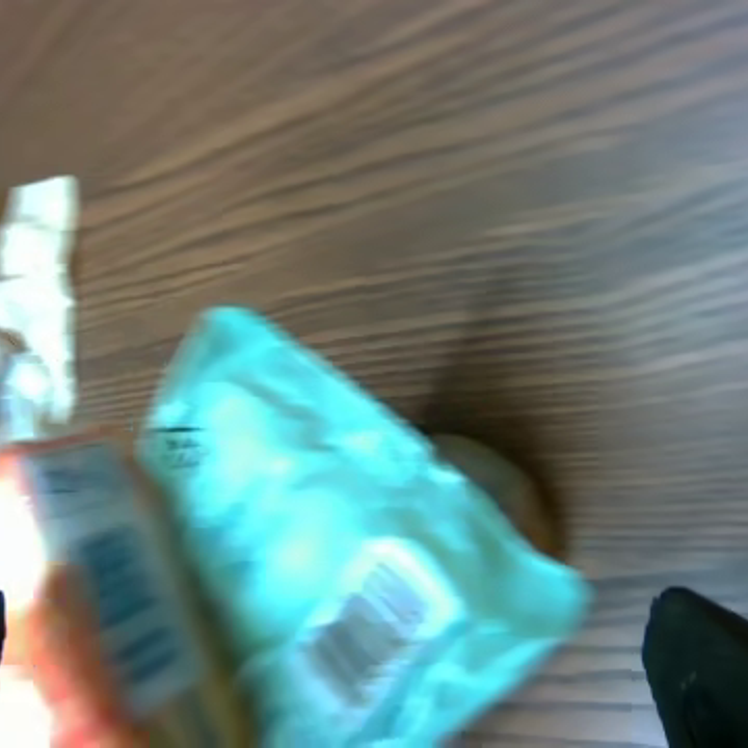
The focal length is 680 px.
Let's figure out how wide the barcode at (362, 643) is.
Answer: Something like 1.2 centimeters.
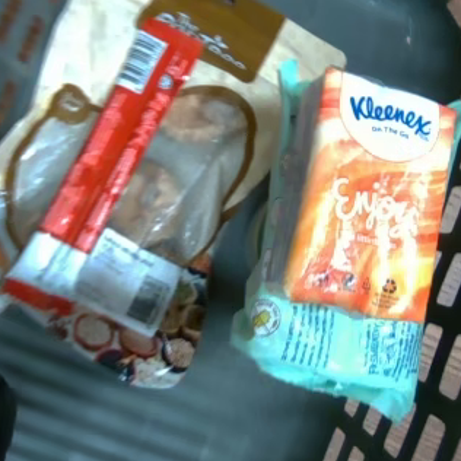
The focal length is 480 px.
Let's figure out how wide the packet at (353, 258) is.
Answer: Something like 5.1 centimeters.
